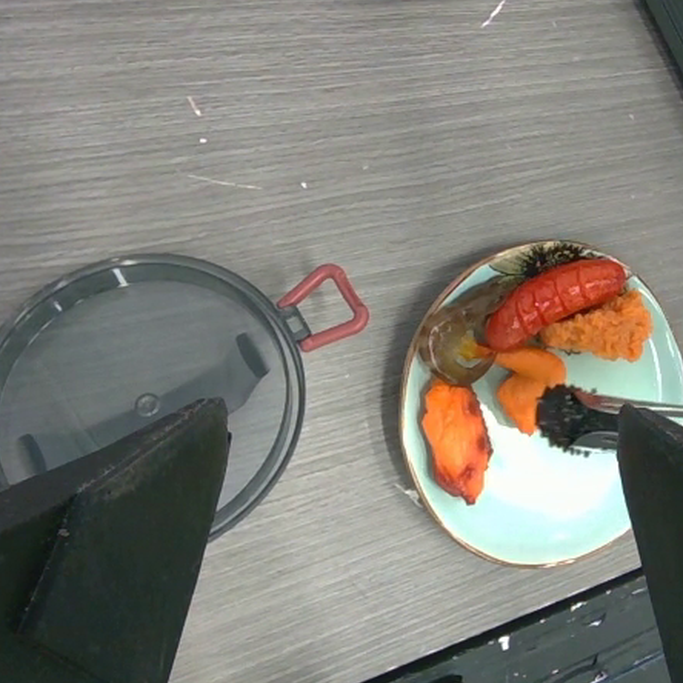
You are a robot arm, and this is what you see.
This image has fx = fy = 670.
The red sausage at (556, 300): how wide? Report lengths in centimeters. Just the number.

2.9

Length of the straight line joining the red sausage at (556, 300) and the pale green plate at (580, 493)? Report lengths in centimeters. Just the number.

13.3

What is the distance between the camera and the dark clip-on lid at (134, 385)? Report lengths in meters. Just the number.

0.335

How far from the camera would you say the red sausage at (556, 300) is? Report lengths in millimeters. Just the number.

380

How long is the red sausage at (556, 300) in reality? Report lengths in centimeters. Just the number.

9.2

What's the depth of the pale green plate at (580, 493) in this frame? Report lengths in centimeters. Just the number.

42.8

